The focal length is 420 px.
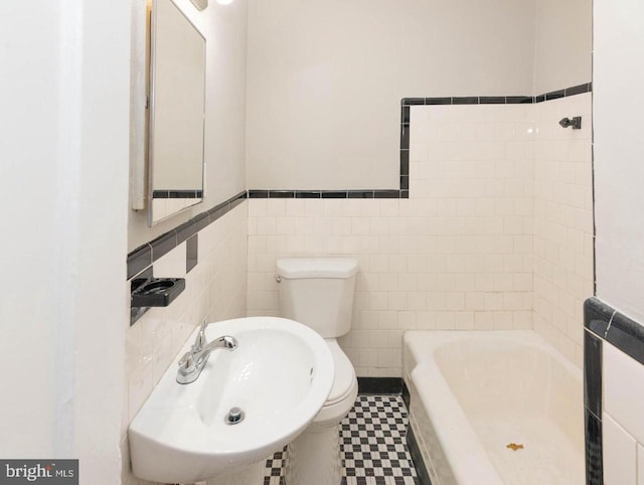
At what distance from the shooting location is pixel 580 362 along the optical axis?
2031 millimetres

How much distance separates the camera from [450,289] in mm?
2512

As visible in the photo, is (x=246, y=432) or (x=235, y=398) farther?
(x=235, y=398)

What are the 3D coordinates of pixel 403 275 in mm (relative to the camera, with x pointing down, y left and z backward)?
(194, -481, -2508)

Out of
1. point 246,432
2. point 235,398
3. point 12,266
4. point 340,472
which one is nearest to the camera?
point 12,266

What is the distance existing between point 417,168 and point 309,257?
2.66 ft

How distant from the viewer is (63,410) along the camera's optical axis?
272 mm

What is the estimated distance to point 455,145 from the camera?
8.00 feet

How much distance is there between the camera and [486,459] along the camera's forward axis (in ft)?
4.52

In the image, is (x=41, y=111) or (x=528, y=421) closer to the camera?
(x=41, y=111)

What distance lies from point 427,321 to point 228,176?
1.43 m

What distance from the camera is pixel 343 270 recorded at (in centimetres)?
227

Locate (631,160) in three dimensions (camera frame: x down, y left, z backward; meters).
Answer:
(-0.11, -0.43, -0.58)

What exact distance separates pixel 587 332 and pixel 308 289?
1.66 meters

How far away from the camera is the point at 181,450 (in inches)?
32.3

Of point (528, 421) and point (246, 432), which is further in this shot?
point (528, 421)

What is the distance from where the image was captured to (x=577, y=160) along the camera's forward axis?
204cm

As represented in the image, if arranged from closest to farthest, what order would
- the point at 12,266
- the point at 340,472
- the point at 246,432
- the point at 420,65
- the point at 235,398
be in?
1. the point at 12,266
2. the point at 246,432
3. the point at 235,398
4. the point at 340,472
5. the point at 420,65

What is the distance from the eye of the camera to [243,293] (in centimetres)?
236

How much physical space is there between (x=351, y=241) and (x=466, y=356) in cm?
91

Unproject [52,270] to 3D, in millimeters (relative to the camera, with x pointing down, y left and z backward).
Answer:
(17, 169, -266)

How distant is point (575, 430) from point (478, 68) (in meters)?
1.95

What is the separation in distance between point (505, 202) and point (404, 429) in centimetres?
139
